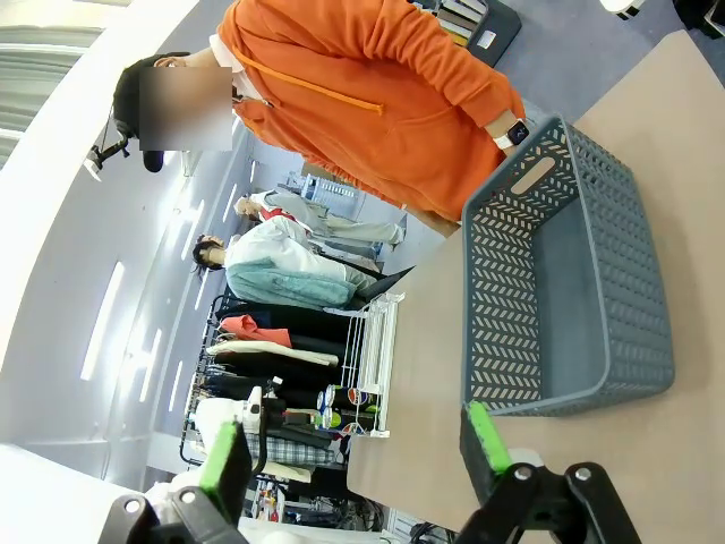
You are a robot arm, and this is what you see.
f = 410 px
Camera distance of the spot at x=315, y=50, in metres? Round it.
~0.58 metres

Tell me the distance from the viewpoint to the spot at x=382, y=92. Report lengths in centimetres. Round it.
~62 centimetres

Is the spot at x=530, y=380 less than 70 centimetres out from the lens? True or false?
true

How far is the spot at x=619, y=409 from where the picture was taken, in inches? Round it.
~14 inches

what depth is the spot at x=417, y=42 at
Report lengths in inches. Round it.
~20 inches

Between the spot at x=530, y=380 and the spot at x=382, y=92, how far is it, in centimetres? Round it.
~48 centimetres

